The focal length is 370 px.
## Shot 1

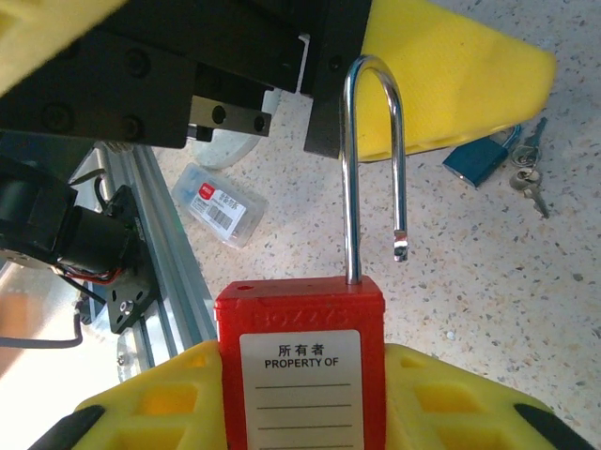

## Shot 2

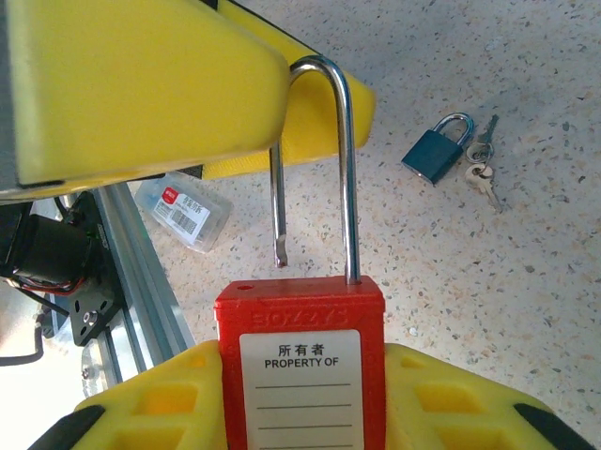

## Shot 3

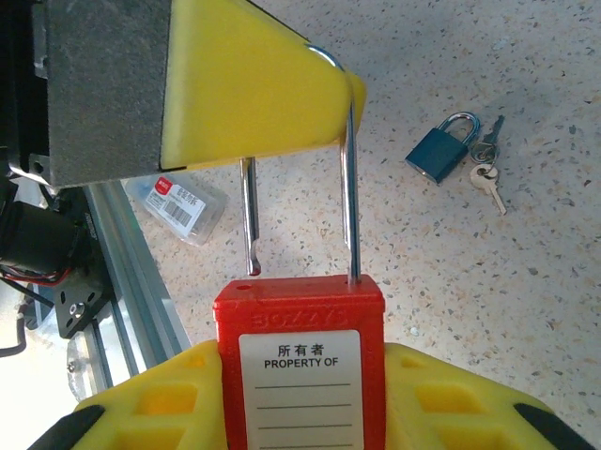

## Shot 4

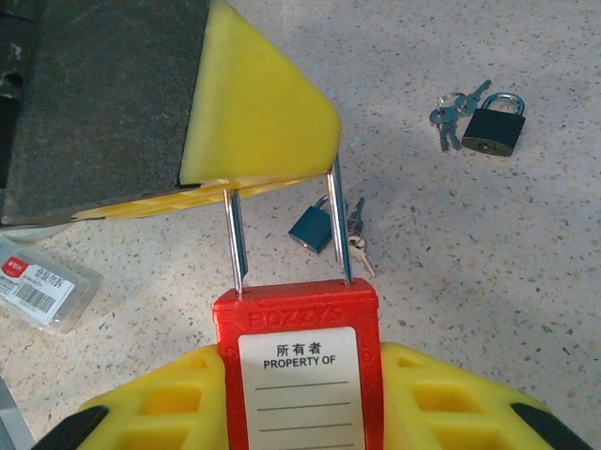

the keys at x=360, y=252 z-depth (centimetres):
23
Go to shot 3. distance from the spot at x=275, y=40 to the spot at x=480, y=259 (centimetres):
16
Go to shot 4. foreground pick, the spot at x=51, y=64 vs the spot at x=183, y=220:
spot at x=51, y=64
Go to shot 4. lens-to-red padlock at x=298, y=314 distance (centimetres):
8
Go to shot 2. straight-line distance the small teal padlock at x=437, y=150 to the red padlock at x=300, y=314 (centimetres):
16
